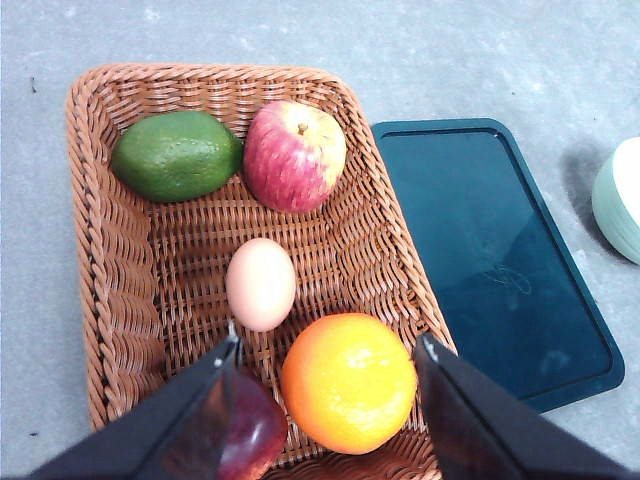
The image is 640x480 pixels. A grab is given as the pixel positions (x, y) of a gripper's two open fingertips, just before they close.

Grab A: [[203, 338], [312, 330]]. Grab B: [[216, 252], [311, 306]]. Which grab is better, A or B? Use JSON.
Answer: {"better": "B", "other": "slips"}

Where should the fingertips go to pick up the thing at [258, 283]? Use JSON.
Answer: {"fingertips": [[207, 292], [302, 291]]}

